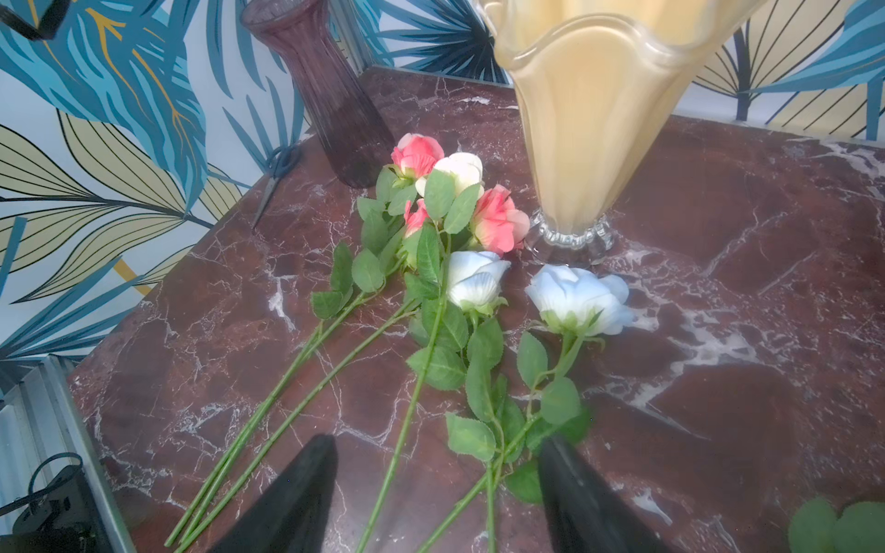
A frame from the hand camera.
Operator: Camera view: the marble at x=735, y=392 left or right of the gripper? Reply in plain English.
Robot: Relative to my fingers, the marble at x=735, y=392 is on my right.
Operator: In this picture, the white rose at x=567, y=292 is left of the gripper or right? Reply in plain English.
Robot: For alignment with the white rose at x=567, y=292, the direction of travel is right.
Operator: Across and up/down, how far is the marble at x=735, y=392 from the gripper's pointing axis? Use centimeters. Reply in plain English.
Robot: The in-plane displacement from the gripper axis to the marble at x=735, y=392 amounts to 24.2 centimeters right and 10.5 centimeters down.
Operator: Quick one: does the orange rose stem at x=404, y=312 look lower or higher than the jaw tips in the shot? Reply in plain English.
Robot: In the shot, the orange rose stem at x=404, y=312 appears higher than the jaw tips.
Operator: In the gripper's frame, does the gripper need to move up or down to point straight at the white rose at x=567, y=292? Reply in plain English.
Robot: In the tool frame, the vertical direction toward the white rose at x=567, y=292 is down.
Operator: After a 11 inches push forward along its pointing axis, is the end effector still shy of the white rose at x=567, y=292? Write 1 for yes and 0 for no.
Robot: 0
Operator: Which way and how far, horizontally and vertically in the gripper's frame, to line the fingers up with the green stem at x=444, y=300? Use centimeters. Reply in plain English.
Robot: The in-plane displacement from the gripper axis to the green stem at x=444, y=300 amounts to 0.7 centimeters right and 7.2 centimeters down.
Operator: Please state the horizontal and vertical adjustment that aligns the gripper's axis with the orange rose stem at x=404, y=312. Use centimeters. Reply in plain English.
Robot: To center the orange rose stem at x=404, y=312 on the tool axis, the gripper moves 3.8 centimeters left and 11.2 centimeters down.
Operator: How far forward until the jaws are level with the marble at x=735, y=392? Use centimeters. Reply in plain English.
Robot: Depth-wise, along the approach, the marble at x=735, y=392 lies in front of the fingers by 12.3 centimeters.
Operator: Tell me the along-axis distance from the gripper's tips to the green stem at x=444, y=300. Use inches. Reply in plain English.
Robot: The along-axis distance from the fingertips to the green stem at x=444, y=300 works out to 7.9 inches.
